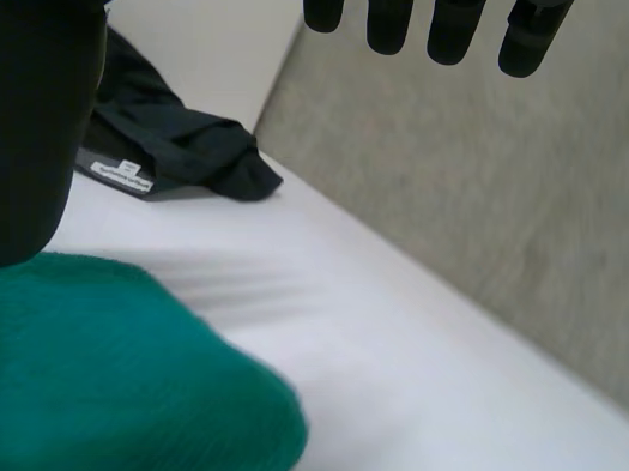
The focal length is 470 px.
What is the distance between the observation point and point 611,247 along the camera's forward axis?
0.614 metres

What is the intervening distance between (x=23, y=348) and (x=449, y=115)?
26.57 inches

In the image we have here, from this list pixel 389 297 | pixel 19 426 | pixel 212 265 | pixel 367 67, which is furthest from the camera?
pixel 367 67

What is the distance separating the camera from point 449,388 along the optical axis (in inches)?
17.31

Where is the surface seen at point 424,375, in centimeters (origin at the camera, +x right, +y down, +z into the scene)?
(10.1, 12.9, 44.1)

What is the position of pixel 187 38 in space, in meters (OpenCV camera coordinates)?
(-0.225, -0.348, 0.817)

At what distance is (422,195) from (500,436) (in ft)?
1.430

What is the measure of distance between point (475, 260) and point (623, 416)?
10.38 inches

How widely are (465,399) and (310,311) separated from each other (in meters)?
0.161

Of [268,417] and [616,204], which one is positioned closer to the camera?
[268,417]

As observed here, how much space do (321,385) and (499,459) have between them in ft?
0.508

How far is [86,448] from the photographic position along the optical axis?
19.7 centimetres

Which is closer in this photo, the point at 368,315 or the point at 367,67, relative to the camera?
the point at 368,315

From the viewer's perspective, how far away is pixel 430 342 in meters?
0.514

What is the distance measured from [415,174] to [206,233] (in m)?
0.411

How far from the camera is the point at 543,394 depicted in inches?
20.96

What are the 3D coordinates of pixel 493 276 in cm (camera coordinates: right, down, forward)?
(26.3, 6.0, 70.5)

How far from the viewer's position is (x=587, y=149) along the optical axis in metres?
0.631

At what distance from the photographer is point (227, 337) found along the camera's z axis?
0.357m

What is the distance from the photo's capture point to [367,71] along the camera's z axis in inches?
33.02

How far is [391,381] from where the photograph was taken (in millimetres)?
405

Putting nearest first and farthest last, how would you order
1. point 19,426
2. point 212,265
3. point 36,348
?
point 19,426 → point 36,348 → point 212,265

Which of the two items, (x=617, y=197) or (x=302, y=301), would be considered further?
(x=617, y=197)
